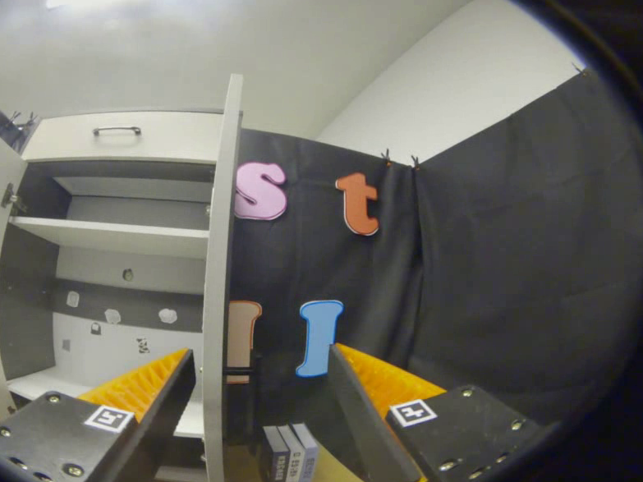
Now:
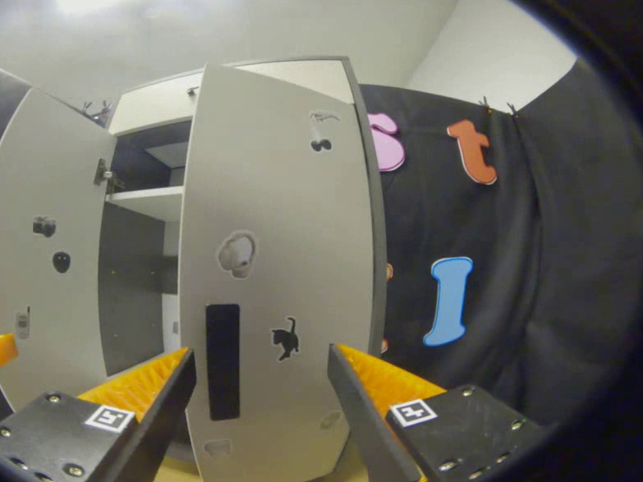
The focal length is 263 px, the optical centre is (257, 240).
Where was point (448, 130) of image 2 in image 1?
[337, 182]
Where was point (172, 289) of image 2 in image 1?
[62, 309]
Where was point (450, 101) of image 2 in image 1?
[350, 153]
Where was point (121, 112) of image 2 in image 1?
[36, 139]
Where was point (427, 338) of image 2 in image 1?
[299, 370]
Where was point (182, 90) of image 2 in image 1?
[89, 128]
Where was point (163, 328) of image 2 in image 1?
[54, 344]
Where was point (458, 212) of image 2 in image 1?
[332, 259]
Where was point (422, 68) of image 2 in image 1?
[341, 118]
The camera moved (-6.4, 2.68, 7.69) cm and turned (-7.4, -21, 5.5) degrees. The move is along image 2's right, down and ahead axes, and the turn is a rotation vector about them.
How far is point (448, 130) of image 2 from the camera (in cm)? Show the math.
Same point in image 1: (337, 182)
Lens distortion: too large to triangulate
Depth ~ 59.9 cm
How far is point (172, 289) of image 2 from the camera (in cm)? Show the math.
Same point in image 1: (62, 309)
Lens distortion: too large to triangulate
Depth ~ 67.9 cm
